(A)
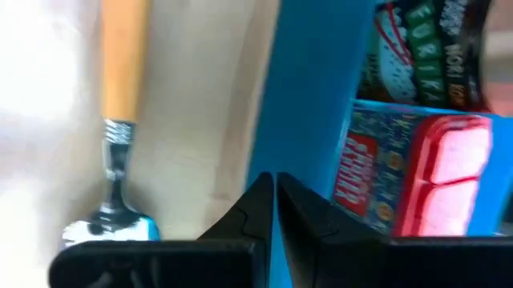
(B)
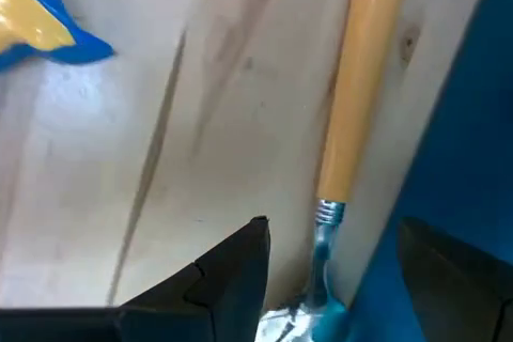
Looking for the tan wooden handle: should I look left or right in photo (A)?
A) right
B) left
B
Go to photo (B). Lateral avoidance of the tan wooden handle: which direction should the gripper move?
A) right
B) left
B
